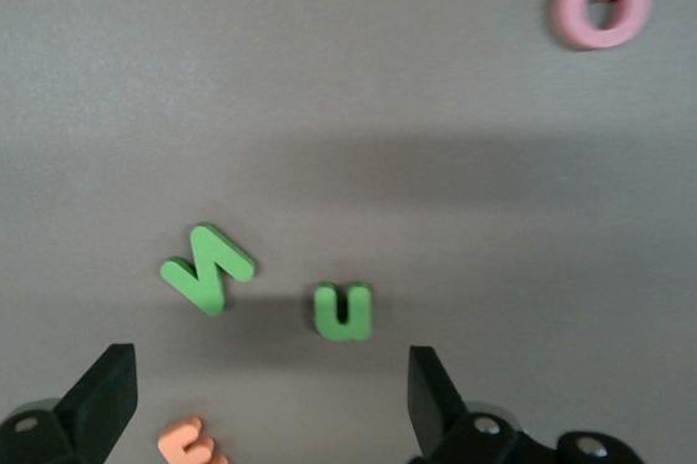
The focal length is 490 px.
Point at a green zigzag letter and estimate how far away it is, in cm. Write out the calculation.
Pixel: (216, 255)
Edges: (186, 296), (232, 242)
Size in pixels = √((232 − 186)² + (296 − 242)²) = 71 px
Actual size ≈ 3.1 cm
Depth = focal length × actual size / size in pixels = 490 × 3.1 / 71 = 21.4 cm
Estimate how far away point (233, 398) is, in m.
0.223
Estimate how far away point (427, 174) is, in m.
0.206
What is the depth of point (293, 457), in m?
0.227
